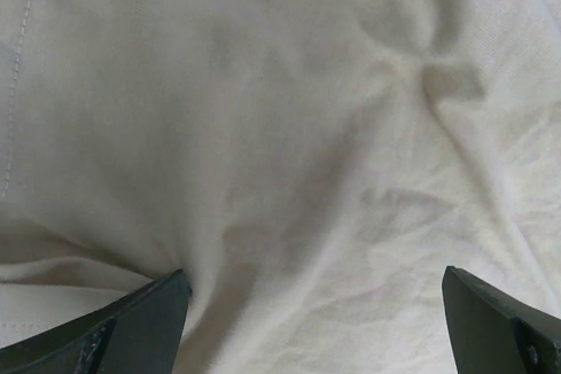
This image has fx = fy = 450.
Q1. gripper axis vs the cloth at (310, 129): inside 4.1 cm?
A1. yes

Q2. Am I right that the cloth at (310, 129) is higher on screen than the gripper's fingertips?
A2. Yes.

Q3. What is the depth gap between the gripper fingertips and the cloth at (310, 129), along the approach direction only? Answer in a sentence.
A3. Only counting the approach direction, the cloth at (310, 129) is forward of the fingertip plane by 4.8 cm.

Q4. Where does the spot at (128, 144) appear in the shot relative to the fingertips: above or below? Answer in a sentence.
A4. In the shot, the spot at (128, 144) is above the fingertips.

